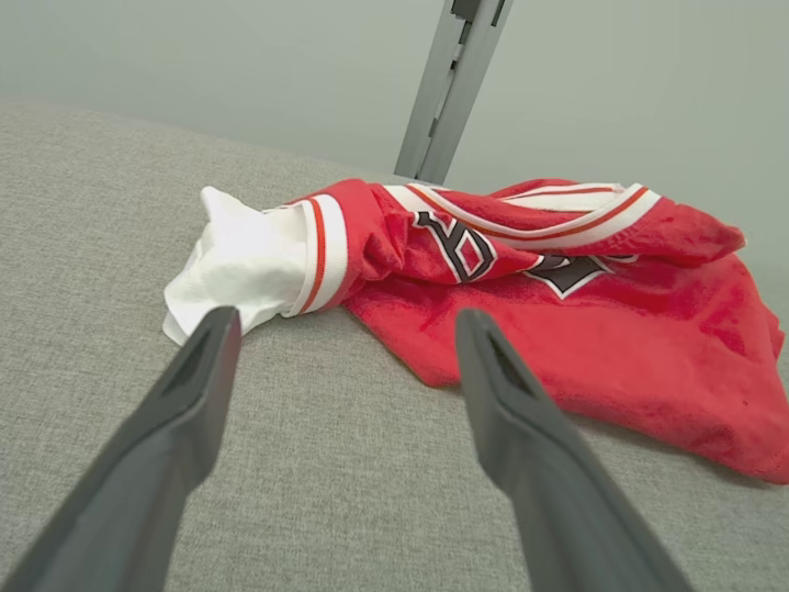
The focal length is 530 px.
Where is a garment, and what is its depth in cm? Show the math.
Position in the image: (595, 303)
Edge pixels: (206, 215), (780, 351)
Size in pixels = √((780 − 206)² + (351 − 215)²) = 590 px
True size ≈ 30.4 cm
Distance = focal length × true size ÷ size in pixels = 530 × 30.4 ÷ 590 = 27.3 cm
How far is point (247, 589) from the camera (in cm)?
16.7
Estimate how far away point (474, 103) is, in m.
0.719
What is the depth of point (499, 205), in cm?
28.5
